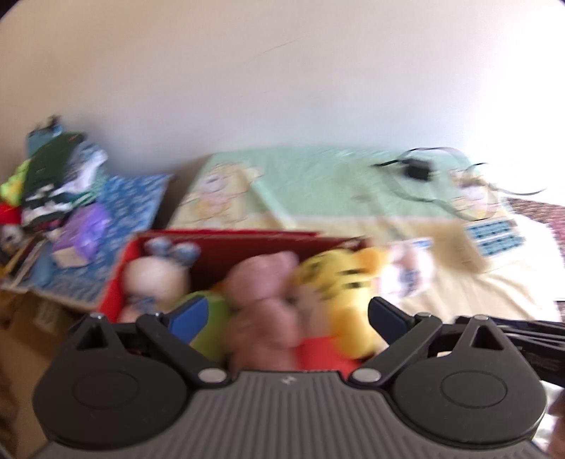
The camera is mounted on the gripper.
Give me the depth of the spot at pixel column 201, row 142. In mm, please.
673 mm
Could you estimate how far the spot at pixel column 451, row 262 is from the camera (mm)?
400 mm
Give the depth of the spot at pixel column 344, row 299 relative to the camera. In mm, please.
210 mm
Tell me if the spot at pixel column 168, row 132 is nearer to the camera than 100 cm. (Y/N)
Y
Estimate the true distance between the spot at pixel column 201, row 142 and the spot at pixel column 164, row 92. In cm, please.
18.5 cm
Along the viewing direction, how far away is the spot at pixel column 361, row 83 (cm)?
53.0 cm
